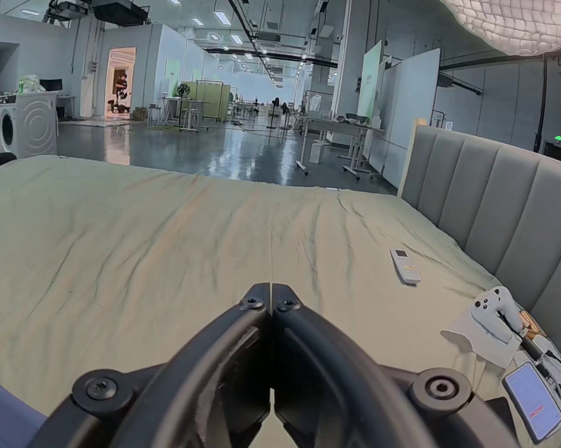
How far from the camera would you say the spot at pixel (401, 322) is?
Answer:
From where the picture was taken, the spot at pixel (401, 322) is about 0.41 m away.
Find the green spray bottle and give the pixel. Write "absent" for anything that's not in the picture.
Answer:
absent
